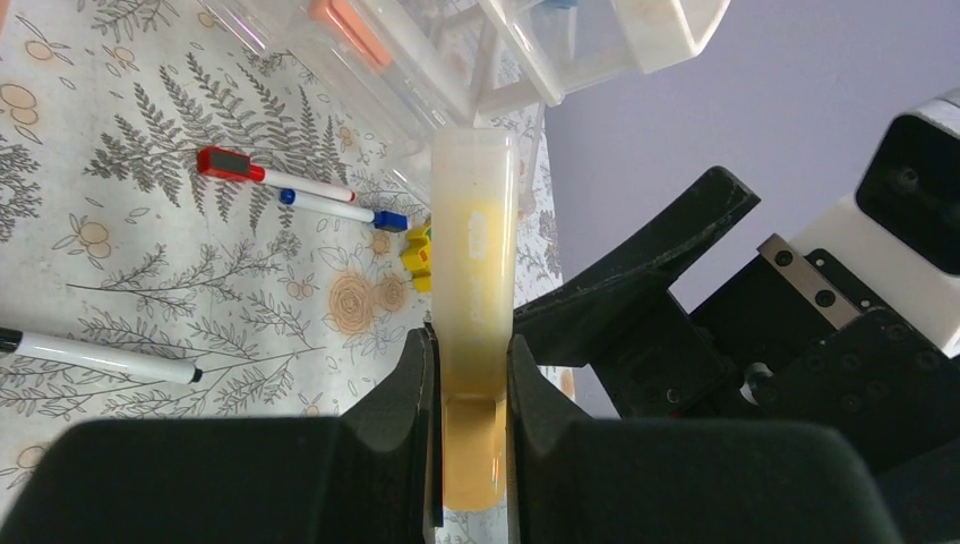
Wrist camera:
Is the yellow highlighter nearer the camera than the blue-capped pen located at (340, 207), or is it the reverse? yellow highlighter
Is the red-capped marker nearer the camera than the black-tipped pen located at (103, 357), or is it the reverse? black-tipped pen
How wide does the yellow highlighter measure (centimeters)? 2.3
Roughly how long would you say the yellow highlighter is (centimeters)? 11.1
